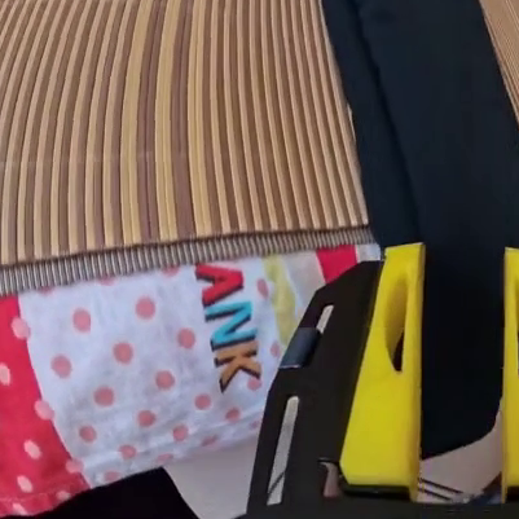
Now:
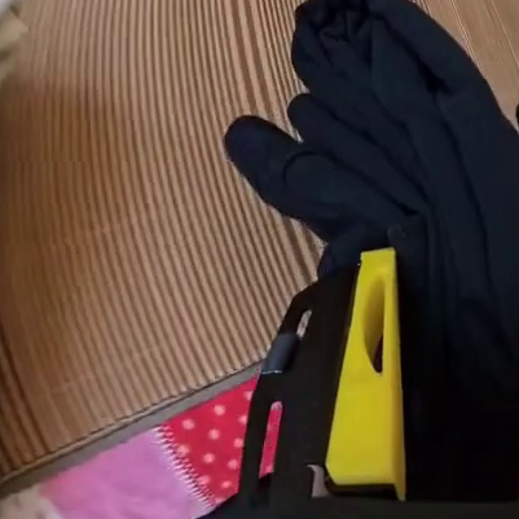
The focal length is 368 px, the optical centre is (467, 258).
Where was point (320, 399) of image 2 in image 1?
on the gripper
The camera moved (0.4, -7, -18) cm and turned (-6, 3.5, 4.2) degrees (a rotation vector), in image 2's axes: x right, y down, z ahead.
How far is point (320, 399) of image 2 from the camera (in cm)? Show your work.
Match in image 1: it moves with the camera, so can't triangulate
Estimated depth ≈ 7.3 cm
